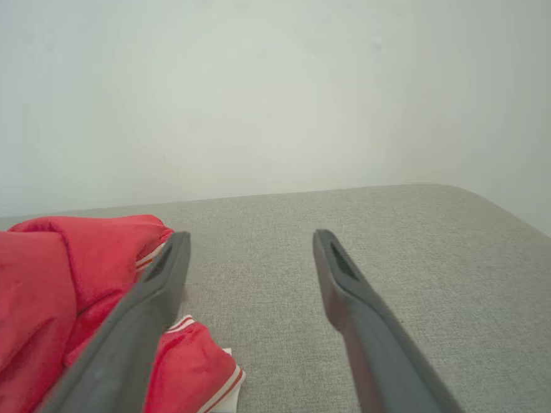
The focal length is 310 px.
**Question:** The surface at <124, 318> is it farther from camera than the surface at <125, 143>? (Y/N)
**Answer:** N.

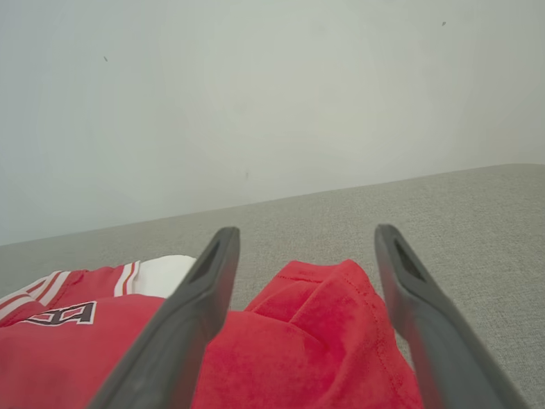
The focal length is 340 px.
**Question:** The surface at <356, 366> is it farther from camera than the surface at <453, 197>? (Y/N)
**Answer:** N.

